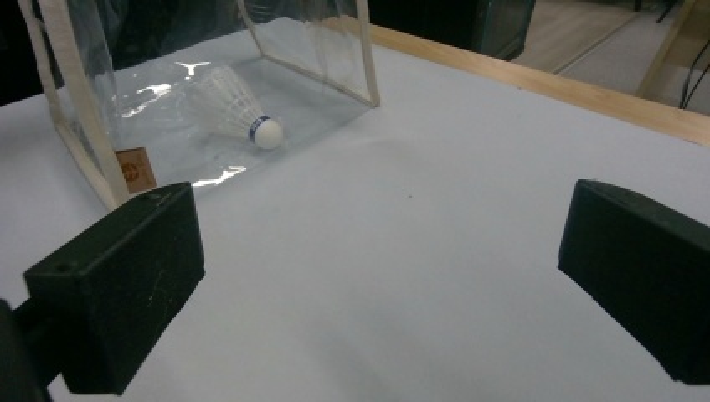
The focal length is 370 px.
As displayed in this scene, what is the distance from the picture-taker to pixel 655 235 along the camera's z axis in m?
0.068

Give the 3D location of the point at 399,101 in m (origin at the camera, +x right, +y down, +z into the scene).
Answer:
(0.046, -0.101, 0.369)

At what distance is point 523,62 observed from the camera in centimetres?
201.3

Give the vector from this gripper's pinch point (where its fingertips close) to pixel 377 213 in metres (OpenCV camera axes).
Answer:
(0.008, 0.003, 0.146)

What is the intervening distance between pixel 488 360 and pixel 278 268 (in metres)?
0.129

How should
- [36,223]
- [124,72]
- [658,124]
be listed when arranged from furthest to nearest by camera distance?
[124,72] → [658,124] → [36,223]

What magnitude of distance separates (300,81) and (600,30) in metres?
2.664

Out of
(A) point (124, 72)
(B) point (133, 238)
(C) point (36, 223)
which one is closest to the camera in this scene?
(B) point (133, 238)

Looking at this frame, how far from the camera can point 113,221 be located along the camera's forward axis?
0.224 ft

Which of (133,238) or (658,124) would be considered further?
(658,124)

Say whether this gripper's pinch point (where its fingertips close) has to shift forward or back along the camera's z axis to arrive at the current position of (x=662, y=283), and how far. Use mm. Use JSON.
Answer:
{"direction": "back", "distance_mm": 44}

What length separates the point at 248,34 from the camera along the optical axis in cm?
48.9

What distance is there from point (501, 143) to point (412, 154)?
78 millimetres

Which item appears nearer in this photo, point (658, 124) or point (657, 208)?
point (657, 208)

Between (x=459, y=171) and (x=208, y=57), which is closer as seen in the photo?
(x=459, y=171)

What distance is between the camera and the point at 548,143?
0.307m

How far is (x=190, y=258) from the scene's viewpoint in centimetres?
8.2

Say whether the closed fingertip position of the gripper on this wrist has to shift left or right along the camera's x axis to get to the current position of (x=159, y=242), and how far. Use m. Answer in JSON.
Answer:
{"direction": "left", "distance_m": 0.047}

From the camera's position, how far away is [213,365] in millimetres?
187

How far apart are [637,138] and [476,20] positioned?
1.373 m

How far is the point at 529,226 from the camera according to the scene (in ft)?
0.794

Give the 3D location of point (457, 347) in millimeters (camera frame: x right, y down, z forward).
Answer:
(53, 76, 187)

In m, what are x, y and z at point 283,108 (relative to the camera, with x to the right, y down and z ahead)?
(-0.072, -0.095, 0.372)

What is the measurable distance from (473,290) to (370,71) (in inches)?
8.80

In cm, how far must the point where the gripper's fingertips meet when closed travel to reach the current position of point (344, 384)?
10.6

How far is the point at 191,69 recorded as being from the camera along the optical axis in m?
0.453

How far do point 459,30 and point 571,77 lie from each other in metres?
0.785
